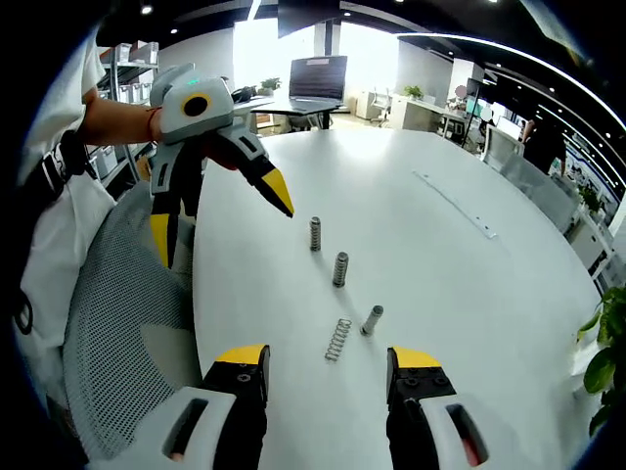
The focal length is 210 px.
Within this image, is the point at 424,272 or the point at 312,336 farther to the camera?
the point at 424,272

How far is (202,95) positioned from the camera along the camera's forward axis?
12.0 cm

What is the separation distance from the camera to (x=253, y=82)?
2759 mm

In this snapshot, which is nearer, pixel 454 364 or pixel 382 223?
pixel 454 364

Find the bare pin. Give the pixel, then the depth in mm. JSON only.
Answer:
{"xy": [372, 319], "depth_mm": 203}

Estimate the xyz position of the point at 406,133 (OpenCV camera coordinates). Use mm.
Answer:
(407, -569, 837)

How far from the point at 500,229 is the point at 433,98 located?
4.621 metres

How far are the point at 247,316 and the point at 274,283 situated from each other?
0.195ft

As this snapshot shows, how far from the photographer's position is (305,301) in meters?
0.261

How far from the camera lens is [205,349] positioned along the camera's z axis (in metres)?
0.206

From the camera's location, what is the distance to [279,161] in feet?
1.761

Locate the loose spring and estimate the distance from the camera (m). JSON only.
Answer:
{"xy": [337, 339], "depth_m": 0.227}

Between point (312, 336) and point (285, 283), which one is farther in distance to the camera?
point (285, 283)

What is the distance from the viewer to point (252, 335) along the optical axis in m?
0.226

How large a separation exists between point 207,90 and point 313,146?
1.795 ft

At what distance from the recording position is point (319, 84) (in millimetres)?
729

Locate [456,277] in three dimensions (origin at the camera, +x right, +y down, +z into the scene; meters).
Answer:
(0.218, 0.044, 0.288)

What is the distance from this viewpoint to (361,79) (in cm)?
328.5

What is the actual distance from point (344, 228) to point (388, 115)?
13.902 ft
